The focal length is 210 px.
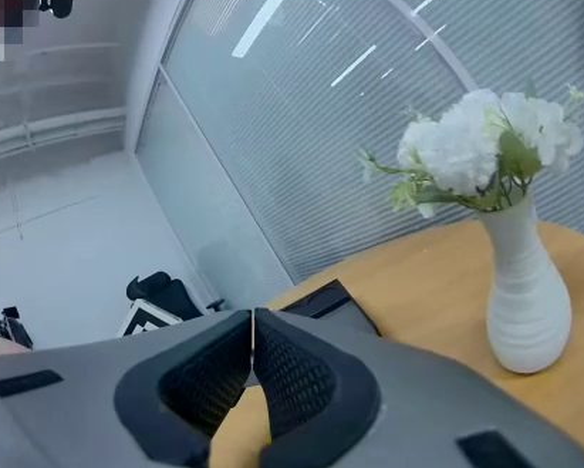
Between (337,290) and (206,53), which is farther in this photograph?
(206,53)

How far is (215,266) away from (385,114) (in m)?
1.529

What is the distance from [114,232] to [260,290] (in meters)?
1.475

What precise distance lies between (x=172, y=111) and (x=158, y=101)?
227 mm

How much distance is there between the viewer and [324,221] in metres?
0.957

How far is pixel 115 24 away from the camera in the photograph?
1.032 metres

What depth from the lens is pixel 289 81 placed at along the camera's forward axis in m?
0.739

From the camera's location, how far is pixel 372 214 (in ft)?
2.705

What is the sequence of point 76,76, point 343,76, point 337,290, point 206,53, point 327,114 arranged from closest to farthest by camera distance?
point 337,290, point 343,76, point 327,114, point 206,53, point 76,76

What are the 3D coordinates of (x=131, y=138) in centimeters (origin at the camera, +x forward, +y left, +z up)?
(162.0, 157.2, 92.3)

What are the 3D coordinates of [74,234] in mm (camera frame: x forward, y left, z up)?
(1339, 1912, -65)

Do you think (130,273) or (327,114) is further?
(130,273)

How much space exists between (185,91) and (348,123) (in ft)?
3.381

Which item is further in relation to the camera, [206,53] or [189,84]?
[189,84]

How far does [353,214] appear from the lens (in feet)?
2.850

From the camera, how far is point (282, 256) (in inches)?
47.22

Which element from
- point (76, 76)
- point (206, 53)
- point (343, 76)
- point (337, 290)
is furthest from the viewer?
point (76, 76)

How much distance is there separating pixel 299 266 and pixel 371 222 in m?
0.475

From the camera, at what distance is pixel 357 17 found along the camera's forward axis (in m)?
0.507

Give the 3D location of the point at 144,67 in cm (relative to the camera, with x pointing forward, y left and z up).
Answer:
(110.2, 109.8, 126.9)

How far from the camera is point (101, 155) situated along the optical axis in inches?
64.18

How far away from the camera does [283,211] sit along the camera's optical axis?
1.057 meters

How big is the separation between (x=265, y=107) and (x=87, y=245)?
1.915 m
